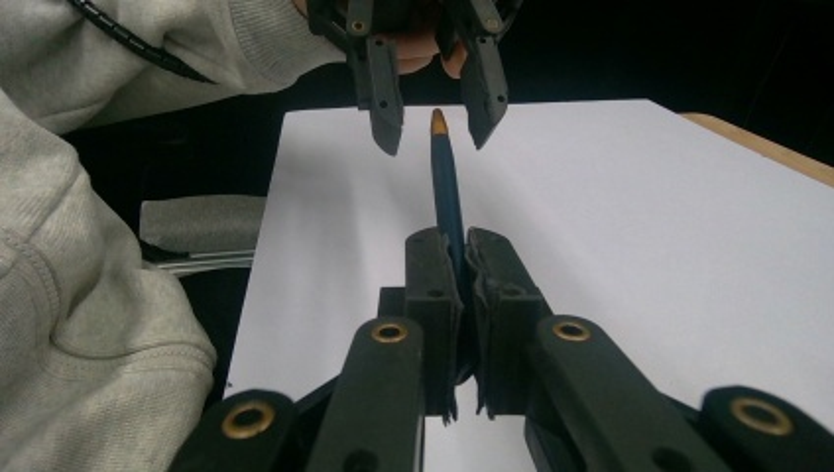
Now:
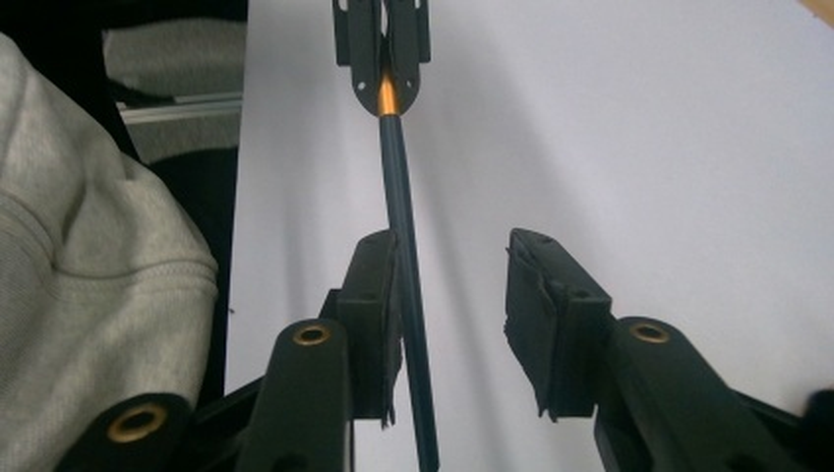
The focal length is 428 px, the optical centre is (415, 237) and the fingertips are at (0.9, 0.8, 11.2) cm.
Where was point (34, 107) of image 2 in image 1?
[78, 194]
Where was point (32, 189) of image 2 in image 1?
[57, 251]
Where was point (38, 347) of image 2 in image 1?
[7, 417]
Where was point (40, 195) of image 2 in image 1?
[63, 258]
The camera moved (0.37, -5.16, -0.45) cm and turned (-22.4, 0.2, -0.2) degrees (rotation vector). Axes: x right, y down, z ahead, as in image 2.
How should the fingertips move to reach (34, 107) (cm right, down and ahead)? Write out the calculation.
In image 1: (78, 194)
Lens distortion: small
With the camera's turn undone = (78, 194) rotated by (22.4, -0.2, 0.2) degrees = (32, 6)
Parallax in y = 6 − 107 = -101 px
Pixels from centre = 6 − 237 = -231 px
Depth = (focal length × move down − pixels from centre × move ahead) / parallax = (428 × (-5.16) − (-231) × (-0.45)) / (-101) = (-2208.48 − 103.95) / (-101) = -2312.43 / (-101) = 22.9 cm
Right of the camera ≈ -20.6 cm
Down from the camera ≈ -7.1 cm
Offset = (right, down, depth) − fingertips = (-20.6, -7.1, 22.9) − (0.9, 0.8, 11.2) = (-21.5, -7.9, 11.7) cm
If I closed now, would that point be between the fingertips? no
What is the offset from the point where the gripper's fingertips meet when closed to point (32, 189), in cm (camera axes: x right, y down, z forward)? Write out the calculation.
In image 1: (57, 251)
Lens distortion: small
With the camera's turn undone = (57, 251) rotated by (22.4, -0.2, 0.2) degrees = (30, 75)
Parallax in y = 75 − 189 = -114 px
Pixels from centre = 75 − 237 = -162 px
Depth = (focal length × move down − pixels from centre × move ahead) / parallax = (428 × (-5.16) − (-162) × (-0.45)) / (-114) = (-2208.48 − 72.9) / (-114) = -2281.38 / (-114) = 20.0 cm
Right of the camera ≈ -18.1 cm
Down from the camera ≈ -2.3 cm
Offset = (right, down, depth) − fingertips = (-18.1, -2.3, 20.0) − (0.9, 0.8, 11.2) = (-19.0, -3.1, 8.8) cm
If I closed now, would that point be between the fingertips? no
